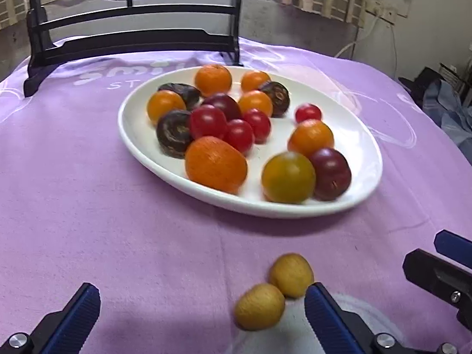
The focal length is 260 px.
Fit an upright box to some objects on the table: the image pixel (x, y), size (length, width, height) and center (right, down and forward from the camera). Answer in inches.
small brown potato: [262, 307]; [1.0, 0.9, 0.8]; [0.5, 2.8, 5.1] in

